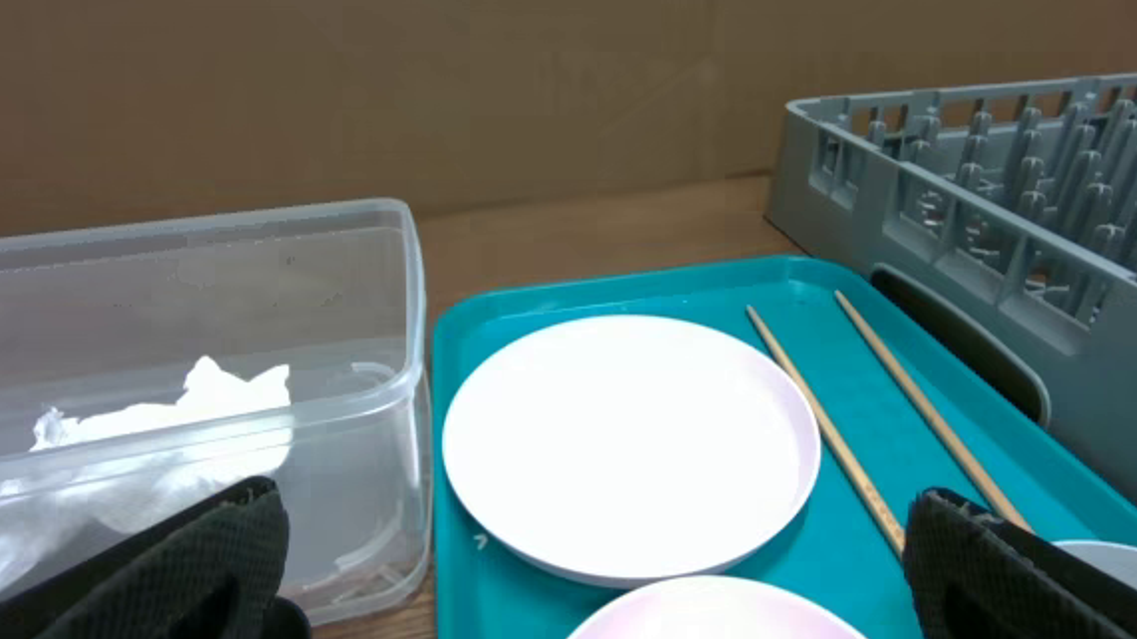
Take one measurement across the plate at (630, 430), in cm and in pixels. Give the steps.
Real size: about 18.2 cm
Edge pixels: (450, 483), (812, 414)
Size in the image = sqrt((812 - 450)^2 + (483 - 414)^2) = 369 px
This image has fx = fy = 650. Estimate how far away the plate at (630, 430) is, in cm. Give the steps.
Distance = focal length * real size / size in the image = 650 * 18.2 / 369 = 32.1 cm
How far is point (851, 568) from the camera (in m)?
0.275
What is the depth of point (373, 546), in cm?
26.5
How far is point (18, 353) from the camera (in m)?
0.345
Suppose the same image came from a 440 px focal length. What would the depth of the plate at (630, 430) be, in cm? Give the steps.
Distance = focal length * real size / size in the image = 440 * 18.2 / 369 = 21.7 cm
